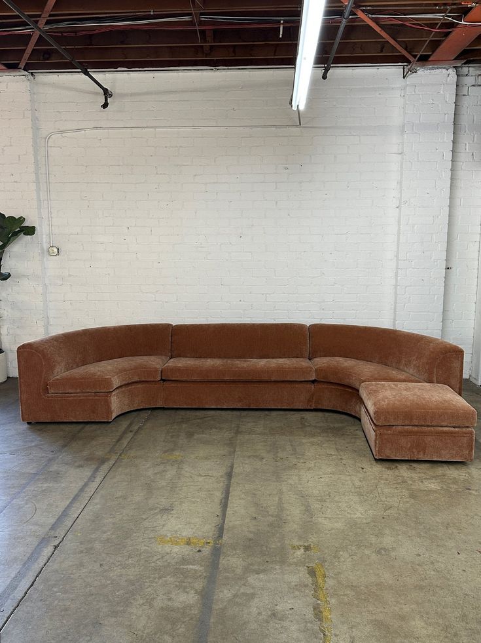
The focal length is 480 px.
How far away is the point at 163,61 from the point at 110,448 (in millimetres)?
4194

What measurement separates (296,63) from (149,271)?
9.59 feet

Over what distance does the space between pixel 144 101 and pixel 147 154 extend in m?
0.59

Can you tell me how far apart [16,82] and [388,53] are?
413 cm

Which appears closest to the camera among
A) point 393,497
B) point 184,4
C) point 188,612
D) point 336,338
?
point 188,612

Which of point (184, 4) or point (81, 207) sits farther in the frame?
point (81, 207)

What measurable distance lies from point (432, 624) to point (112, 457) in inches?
96.7

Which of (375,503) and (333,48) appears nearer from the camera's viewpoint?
(375,503)

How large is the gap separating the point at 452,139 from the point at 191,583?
5182mm

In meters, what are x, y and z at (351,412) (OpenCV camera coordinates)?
(1.03, 0.85, 4.47)

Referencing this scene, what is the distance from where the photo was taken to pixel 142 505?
298 centimetres

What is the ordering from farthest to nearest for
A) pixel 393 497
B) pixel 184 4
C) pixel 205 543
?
pixel 184 4 > pixel 393 497 > pixel 205 543

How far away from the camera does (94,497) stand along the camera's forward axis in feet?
10.1

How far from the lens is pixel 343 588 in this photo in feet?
7.31

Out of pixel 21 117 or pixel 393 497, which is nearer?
pixel 393 497

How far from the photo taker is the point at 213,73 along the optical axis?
5.43 m

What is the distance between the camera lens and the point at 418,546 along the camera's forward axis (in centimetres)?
255

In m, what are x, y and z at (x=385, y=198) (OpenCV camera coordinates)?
(1.65, -1.40, 5.48)

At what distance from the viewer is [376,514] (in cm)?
287

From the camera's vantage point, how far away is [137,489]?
3178 millimetres

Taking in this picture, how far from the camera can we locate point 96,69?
5473mm

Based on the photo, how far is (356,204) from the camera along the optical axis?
5.50 m

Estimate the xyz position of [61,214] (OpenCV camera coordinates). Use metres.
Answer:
(-2.12, -1.27, 5.71)
